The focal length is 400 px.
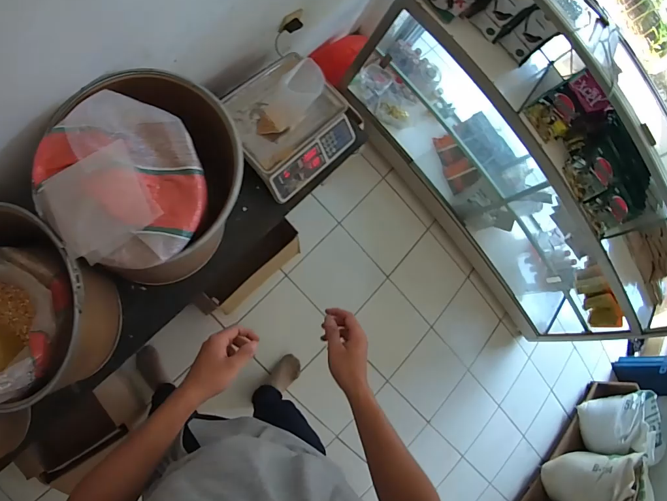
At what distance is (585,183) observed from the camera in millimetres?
1053

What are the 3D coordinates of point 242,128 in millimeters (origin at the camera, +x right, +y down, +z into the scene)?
(-242, -327, 1026)

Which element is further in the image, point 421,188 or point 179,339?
point 421,188

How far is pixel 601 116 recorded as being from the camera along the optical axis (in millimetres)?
976

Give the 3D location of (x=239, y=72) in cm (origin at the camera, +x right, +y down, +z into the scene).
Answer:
(-25.8, -50.1, 103.7)

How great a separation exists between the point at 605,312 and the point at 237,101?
63.47 inches

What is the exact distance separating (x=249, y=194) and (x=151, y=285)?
36.7 cm

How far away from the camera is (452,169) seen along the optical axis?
158.2cm

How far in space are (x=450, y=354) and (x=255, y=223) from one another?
1048 mm

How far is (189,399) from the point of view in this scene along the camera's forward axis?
0.461 metres

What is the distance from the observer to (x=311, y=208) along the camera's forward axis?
154.6 cm

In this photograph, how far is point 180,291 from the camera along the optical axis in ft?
3.541

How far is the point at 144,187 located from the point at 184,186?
0.234 feet

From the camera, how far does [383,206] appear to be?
5.672 feet

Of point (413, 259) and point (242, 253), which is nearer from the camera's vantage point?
point (242, 253)

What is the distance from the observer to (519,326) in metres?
1.752

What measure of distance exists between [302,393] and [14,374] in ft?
3.332

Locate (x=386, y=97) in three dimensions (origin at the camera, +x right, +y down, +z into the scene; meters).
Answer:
(0.227, -0.607, 1.532)

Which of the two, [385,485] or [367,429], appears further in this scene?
[367,429]

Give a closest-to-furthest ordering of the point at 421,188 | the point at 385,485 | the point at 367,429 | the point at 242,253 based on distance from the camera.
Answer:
the point at 385,485, the point at 367,429, the point at 242,253, the point at 421,188

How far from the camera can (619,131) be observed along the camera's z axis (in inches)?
37.75

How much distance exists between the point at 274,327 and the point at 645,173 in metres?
1.466

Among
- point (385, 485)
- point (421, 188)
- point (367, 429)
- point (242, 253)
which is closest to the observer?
point (385, 485)
